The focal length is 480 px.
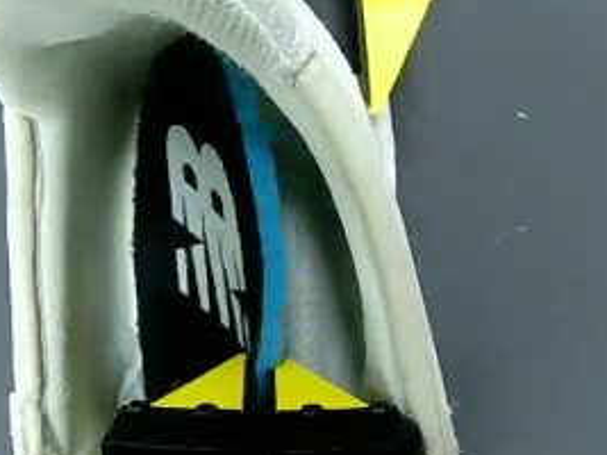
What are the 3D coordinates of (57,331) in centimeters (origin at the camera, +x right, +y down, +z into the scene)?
(-5.0, 2.2, 8.9)

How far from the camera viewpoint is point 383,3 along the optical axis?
0.113 meters

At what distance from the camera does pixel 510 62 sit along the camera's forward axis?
151 mm

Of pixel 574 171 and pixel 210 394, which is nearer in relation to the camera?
pixel 210 394

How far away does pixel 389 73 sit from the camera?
12.1cm

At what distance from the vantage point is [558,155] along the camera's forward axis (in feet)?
0.499

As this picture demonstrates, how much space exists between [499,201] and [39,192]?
138 millimetres

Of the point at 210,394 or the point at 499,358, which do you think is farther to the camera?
the point at 499,358

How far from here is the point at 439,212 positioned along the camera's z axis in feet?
0.512

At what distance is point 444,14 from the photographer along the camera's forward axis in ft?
0.498

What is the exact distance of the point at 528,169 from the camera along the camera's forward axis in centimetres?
15.3

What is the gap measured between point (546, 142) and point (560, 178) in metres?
0.014

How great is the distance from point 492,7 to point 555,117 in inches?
1.77

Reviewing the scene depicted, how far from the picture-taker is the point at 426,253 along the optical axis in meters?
0.157

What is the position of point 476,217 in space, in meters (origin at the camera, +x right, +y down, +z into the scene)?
(0.058, -0.003, 0.155)

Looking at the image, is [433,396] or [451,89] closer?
[433,396]

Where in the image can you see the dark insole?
(205, 242)

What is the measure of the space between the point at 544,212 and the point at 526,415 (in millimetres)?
75
